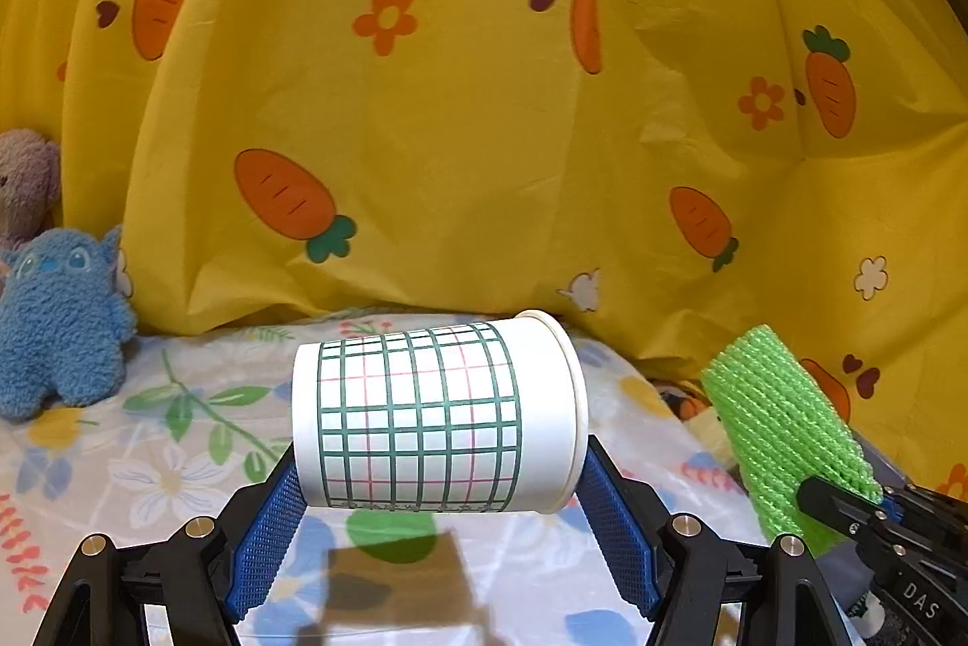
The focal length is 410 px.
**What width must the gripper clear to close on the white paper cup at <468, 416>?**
about 5.2cm

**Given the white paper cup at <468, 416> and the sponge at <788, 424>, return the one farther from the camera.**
the sponge

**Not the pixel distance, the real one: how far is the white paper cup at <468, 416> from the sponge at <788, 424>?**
about 16.0cm

